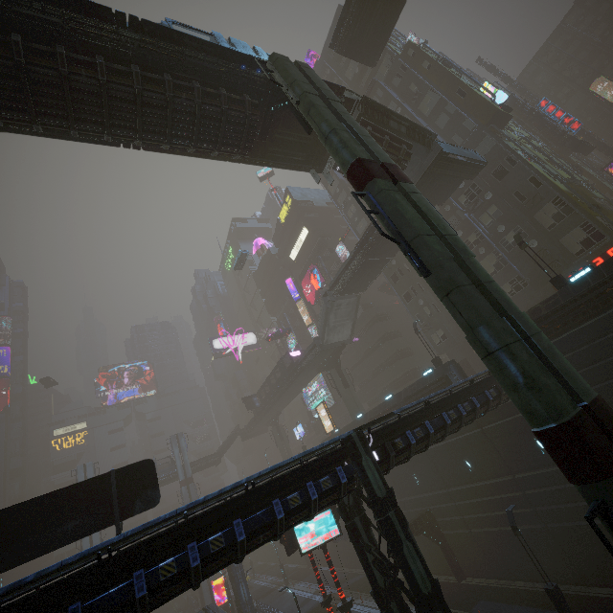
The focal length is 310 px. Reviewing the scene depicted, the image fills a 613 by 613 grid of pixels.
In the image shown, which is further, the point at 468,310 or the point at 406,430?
the point at 406,430

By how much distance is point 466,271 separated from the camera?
8.81 m

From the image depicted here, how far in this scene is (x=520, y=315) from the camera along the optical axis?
8109 millimetres

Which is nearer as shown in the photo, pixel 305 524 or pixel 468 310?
pixel 468 310

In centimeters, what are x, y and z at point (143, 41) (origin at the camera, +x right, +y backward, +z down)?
(-715, -1341, -1159)

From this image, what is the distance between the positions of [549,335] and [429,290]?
1892 cm

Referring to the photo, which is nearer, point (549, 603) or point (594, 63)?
point (549, 603)

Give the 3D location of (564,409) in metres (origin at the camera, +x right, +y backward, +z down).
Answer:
(5.42, -6.44, 2.16)

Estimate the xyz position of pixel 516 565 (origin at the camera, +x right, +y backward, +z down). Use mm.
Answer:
(14105, -20562, 17382)

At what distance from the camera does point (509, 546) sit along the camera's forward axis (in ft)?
68.3

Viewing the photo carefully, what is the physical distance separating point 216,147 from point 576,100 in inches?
2979

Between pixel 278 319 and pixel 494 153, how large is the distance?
51392 mm

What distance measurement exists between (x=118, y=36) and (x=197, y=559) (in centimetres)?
1951

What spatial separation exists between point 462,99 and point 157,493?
131ft

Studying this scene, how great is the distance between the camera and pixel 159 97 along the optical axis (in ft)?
46.1

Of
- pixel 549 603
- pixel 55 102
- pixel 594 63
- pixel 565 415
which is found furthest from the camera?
pixel 594 63

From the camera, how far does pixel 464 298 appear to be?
305 inches

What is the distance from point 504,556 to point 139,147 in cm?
3511

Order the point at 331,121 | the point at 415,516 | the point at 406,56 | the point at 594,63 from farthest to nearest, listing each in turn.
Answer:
the point at 594,63 → the point at 406,56 → the point at 415,516 → the point at 331,121

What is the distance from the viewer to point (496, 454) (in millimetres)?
20766

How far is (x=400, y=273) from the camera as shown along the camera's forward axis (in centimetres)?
3772

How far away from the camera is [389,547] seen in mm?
12016

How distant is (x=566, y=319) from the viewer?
16844 millimetres
